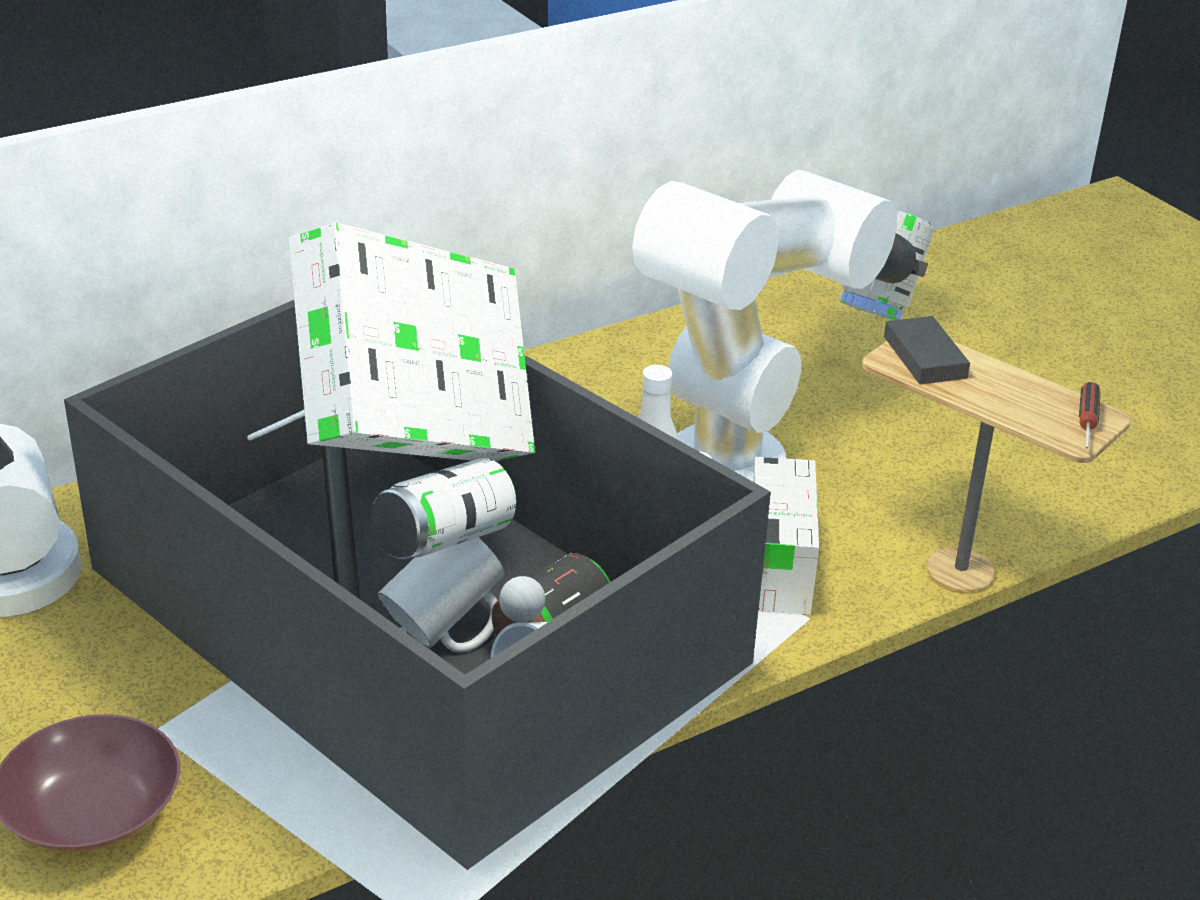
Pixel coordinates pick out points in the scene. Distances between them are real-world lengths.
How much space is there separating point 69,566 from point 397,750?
49.8 cm

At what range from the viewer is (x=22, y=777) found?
66.02 inches

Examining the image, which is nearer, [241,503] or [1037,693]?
[241,503]

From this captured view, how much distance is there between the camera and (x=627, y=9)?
354.3 centimetres

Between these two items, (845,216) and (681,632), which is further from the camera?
(845,216)

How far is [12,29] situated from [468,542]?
3.811m

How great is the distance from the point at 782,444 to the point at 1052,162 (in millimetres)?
912

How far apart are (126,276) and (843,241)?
31.96 inches

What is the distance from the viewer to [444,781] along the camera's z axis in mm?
1592

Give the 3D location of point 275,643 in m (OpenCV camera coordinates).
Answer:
(-0.308, 0.184, 1.719)

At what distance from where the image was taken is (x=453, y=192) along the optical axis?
7.377 ft

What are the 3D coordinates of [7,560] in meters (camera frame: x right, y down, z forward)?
(-0.611, 0.114, 1.866)

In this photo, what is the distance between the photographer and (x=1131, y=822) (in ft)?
8.952

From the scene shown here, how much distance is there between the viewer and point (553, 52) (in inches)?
87.45

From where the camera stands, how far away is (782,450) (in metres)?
2.127

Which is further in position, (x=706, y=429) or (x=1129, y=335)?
(x=1129, y=335)

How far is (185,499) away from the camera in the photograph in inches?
68.17

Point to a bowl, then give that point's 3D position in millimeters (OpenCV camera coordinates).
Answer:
[87, 782], at (-481, 312, 1699)
